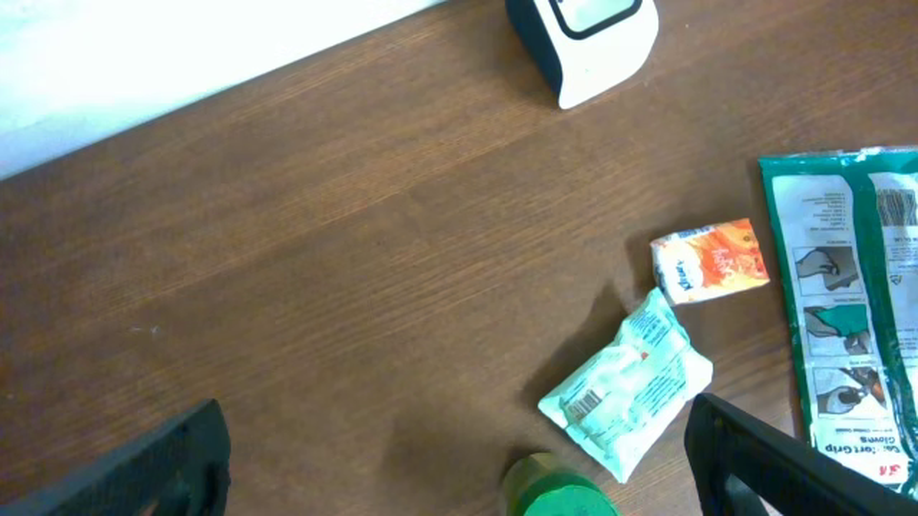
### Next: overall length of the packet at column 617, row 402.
About 11.2 centimeters, I think.

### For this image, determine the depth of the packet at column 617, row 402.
That's 34.1 centimeters.

